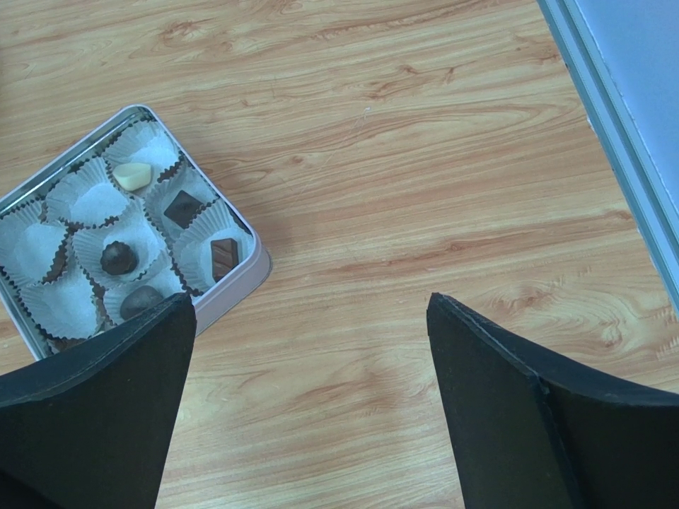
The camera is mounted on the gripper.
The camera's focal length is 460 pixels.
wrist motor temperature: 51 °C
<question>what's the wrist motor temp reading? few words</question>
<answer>51 °C</answer>
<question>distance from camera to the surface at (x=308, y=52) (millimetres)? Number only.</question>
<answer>455</answer>
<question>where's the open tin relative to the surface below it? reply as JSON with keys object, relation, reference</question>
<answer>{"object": "open tin", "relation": "on", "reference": "table"}</answer>
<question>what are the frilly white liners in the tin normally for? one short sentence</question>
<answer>They hold individual sweets and keep them apart.</answer>
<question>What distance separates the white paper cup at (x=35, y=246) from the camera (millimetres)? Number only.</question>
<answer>374</answer>
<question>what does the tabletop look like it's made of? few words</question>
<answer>wood or wood-look laminate</answer>
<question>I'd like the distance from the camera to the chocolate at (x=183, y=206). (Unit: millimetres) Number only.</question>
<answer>384</answer>
